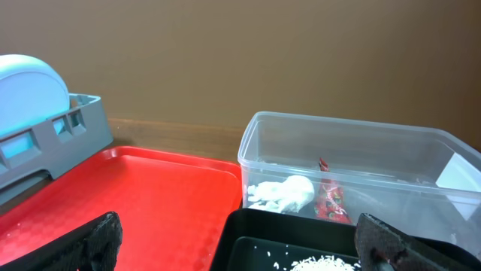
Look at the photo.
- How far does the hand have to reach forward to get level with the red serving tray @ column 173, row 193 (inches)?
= 9.7
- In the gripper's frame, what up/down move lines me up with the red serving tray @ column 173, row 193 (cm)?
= 17.7 down
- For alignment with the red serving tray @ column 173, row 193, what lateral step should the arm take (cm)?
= 10.7 to the left
